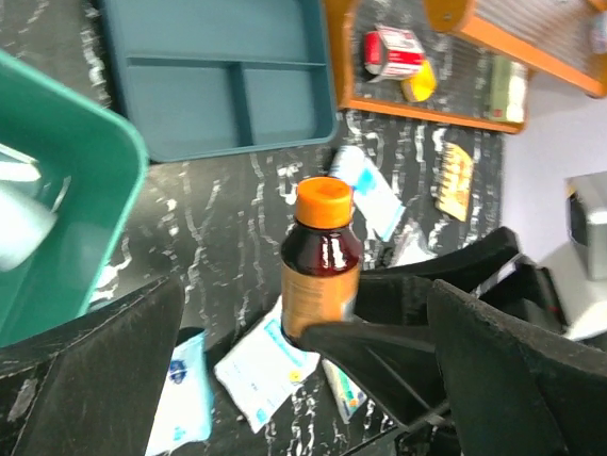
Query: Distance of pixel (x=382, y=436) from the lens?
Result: 56.8cm
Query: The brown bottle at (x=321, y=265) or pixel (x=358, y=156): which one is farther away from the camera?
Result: pixel (x=358, y=156)
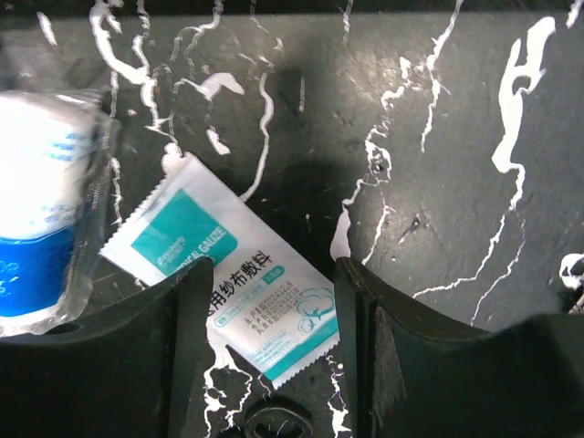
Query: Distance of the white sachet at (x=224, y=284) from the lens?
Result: 15.3cm
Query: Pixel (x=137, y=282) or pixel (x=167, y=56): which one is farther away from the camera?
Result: pixel (x=137, y=282)
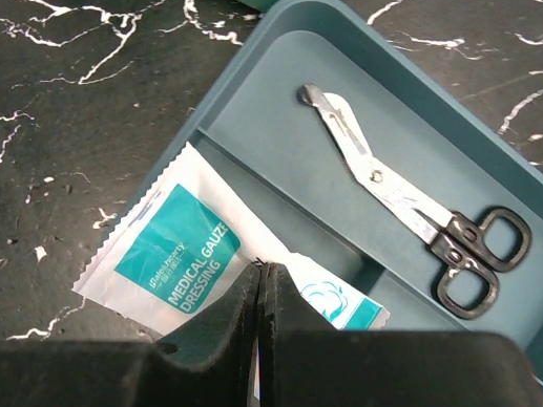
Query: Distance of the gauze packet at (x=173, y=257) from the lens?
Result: 14.1cm
